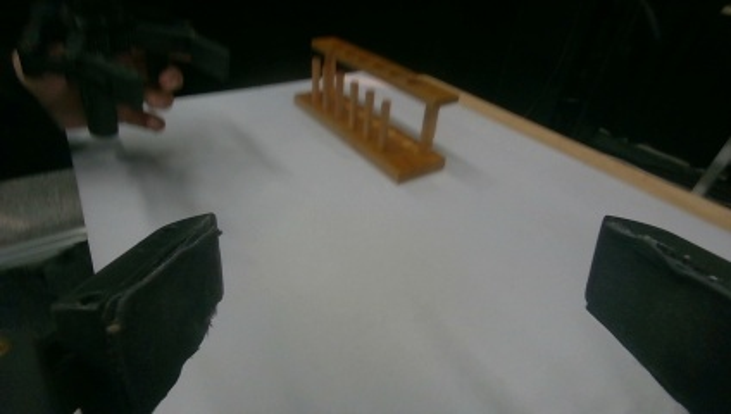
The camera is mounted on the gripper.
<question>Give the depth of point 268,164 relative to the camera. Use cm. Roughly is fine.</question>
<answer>40 centimetres.</answer>
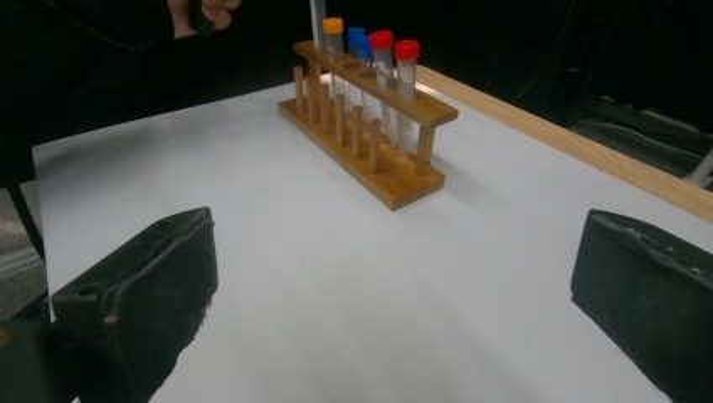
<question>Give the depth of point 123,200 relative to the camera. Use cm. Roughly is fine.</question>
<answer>35 centimetres.</answer>
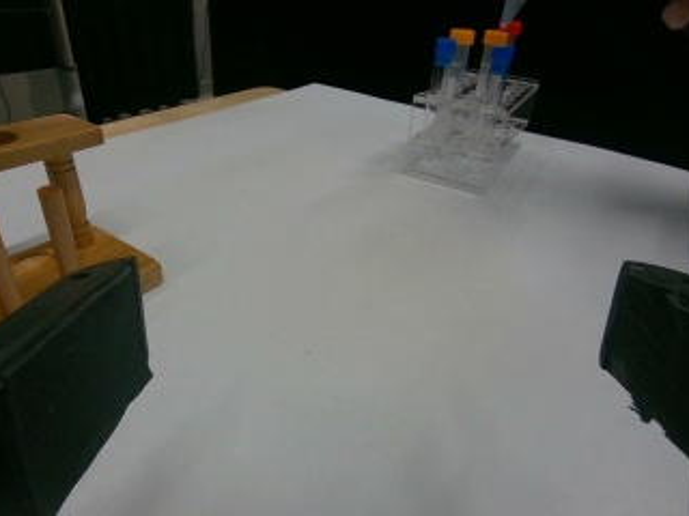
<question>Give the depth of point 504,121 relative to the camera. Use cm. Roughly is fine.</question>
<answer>40 centimetres.</answer>
